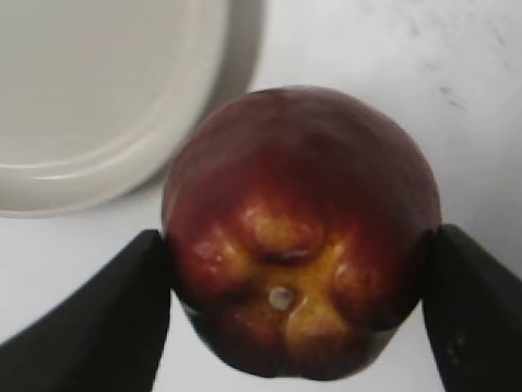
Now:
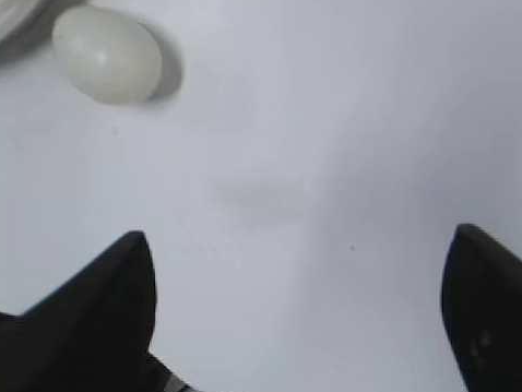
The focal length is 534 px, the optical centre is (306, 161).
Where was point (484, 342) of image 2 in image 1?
on the gripper
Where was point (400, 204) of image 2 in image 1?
out of view
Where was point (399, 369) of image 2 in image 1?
out of view
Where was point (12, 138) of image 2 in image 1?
hidden
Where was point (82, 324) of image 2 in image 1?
on the gripper
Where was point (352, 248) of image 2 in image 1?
out of view
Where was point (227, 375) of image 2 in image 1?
out of view
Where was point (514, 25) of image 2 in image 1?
out of view
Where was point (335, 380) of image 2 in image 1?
out of view
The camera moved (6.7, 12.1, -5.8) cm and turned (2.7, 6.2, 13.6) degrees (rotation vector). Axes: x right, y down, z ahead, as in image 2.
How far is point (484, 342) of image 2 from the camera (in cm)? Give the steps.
Same point in image 1: it moves with the camera, so can't triangulate
Depth by eye ≈ 9.8 cm
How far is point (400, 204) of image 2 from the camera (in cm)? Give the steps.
Same point in image 1: out of view, so can't triangulate
Depth by eye ≈ 31.8 cm
